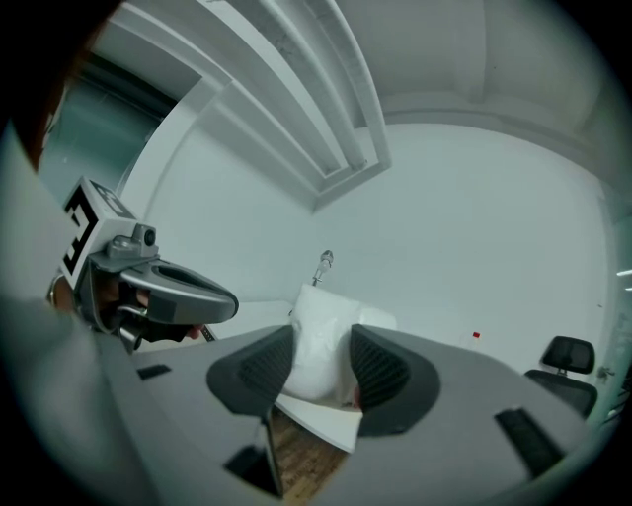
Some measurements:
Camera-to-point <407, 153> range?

33.8 inches.

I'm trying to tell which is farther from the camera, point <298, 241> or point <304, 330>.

Point <298, 241>.

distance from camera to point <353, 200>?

39.5 inches.

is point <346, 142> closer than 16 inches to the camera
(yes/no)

No.

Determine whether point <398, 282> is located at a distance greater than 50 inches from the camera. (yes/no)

No.

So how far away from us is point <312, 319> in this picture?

4.5 inches.

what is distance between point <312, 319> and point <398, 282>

30.3 inches.

